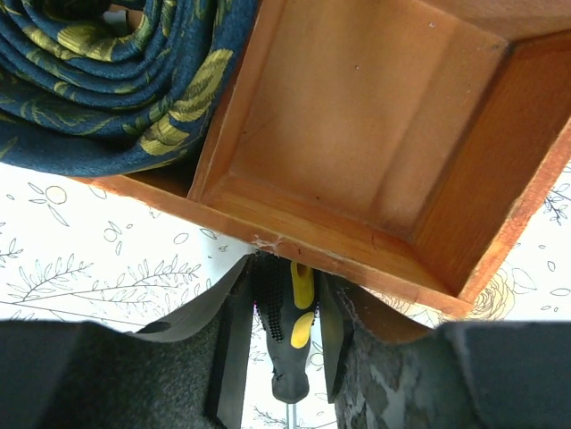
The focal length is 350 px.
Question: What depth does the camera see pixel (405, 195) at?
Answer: 13.7 cm.

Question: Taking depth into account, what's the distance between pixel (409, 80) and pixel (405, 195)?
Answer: 4.2 cm.

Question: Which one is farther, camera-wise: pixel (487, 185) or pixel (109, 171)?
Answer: Pixel (487, 185).

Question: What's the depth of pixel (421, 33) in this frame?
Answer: 12.0 cm.

